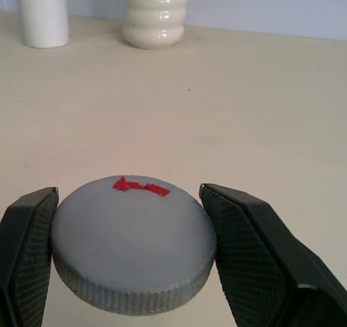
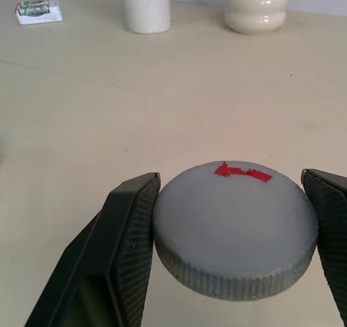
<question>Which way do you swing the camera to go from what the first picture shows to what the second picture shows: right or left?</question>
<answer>left</answer>
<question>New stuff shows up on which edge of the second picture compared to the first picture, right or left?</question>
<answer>left</answer>
